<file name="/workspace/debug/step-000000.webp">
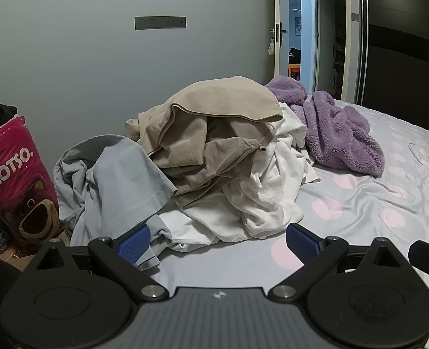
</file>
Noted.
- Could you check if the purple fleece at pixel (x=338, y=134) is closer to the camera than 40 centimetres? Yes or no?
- No.
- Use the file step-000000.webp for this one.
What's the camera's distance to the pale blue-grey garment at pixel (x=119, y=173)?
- 36.4 centimetres.
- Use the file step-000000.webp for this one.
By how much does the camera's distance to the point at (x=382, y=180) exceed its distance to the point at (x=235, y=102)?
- 16.1 centimetres.
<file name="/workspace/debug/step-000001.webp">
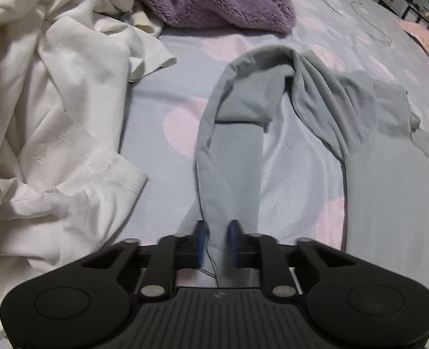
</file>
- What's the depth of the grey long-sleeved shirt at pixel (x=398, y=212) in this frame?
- 19.8 centimetres.
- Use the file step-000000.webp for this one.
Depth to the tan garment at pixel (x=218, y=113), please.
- 35.4 centimetres.
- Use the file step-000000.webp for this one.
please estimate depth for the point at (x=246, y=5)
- 165.0 centimetres.
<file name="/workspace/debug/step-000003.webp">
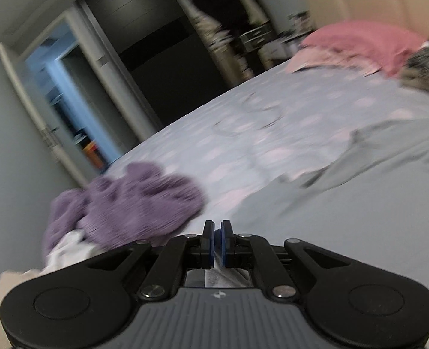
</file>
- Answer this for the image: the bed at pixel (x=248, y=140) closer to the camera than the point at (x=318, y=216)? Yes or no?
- No.
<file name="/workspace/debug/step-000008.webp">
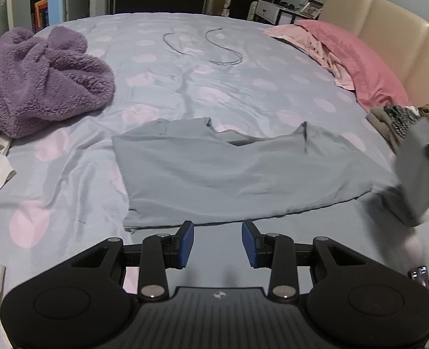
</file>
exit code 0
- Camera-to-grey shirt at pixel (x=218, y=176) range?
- 32.4 centimetres.
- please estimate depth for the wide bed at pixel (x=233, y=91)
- 51.0 centimetres.
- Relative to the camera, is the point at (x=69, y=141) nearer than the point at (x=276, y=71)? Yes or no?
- Yes.
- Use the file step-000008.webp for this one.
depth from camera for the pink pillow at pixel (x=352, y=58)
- 71.2 centimetres.
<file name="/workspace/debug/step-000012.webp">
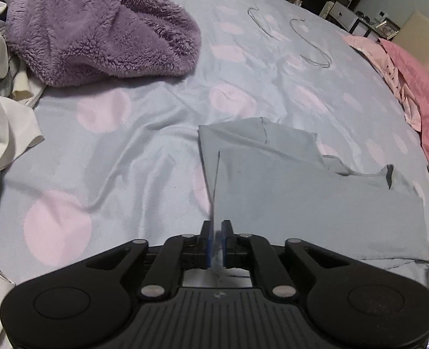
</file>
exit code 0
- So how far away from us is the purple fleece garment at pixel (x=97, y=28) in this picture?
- 18.9 centimetres.
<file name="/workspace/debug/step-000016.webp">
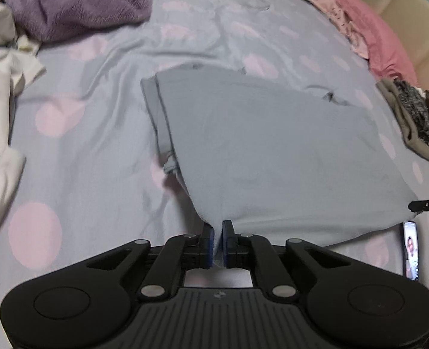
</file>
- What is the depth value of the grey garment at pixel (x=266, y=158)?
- 25.9 centimetres.
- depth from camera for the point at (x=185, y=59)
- 33.1 centimetres.
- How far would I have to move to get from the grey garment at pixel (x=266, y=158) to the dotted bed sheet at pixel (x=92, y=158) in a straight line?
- 20.0 centimetres.
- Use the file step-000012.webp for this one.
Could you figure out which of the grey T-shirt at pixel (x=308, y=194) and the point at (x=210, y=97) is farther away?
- The point at (x=210, y=97).
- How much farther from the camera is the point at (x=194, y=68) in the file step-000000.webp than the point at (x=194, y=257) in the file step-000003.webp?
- 151.5 centimetres.
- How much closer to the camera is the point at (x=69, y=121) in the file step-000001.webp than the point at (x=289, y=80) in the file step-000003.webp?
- 89.8 centimetres.
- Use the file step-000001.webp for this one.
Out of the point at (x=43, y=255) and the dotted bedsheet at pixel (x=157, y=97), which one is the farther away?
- The dotted bedsheet at pixel (x=157, y=97).
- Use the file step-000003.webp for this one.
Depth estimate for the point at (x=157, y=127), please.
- 238.9 centimetres.
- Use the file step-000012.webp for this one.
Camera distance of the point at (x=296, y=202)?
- 23.2 centimetres.
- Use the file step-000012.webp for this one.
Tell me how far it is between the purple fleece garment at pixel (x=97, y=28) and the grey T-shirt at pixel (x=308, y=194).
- 30.9 centimetres.
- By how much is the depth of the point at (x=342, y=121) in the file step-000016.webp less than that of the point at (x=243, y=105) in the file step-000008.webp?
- 13.4 centimetres.
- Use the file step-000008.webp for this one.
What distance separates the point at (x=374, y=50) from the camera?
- 92.6 centimetres.
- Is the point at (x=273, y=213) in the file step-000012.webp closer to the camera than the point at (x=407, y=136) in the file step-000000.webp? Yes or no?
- Yes.
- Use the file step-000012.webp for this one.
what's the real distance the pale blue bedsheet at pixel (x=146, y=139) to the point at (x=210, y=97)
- 11.8 centimetres.
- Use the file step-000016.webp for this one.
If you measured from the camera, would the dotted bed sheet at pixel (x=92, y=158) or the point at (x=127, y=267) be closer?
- The point at (x=127, y=267).
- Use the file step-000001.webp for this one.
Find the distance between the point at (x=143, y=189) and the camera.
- 18.5 centimetres.
